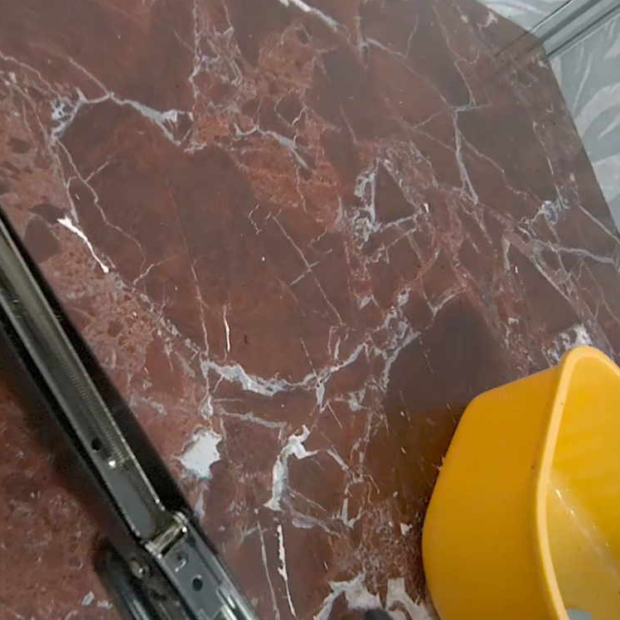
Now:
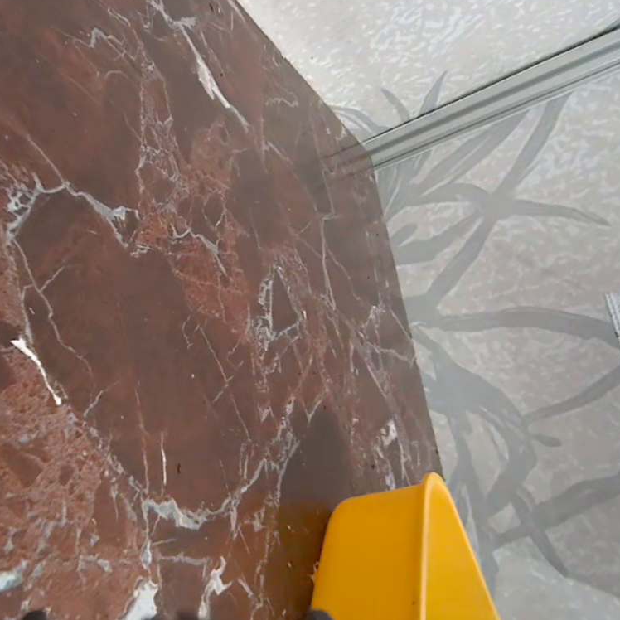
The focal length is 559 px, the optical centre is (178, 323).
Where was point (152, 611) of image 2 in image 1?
[214, 456]
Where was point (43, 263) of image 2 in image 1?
[88, 159]
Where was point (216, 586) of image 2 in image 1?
[297, 450]
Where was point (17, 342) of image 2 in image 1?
[63, 221]
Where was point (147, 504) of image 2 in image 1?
[207, 365]
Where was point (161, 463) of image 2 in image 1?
[223, 332]
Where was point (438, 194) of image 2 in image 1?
out of view
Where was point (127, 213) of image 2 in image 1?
[179, 115]
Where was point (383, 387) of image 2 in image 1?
[564, 289]
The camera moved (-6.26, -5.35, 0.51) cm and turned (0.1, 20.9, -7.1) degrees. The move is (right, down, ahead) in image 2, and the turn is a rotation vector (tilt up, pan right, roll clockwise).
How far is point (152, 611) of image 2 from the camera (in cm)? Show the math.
Same point in image 1: (214, 456)
Lens distortion: small, but non-square pixels can throw off triangulation
Estimated depth ≈ 20.9 cm
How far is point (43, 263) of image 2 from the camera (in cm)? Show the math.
Same point in image 1: (88, 159)
Lens distortion: small, but non-square pixels can throw off triangulation
Estimated depth ≈ 20.4 cm
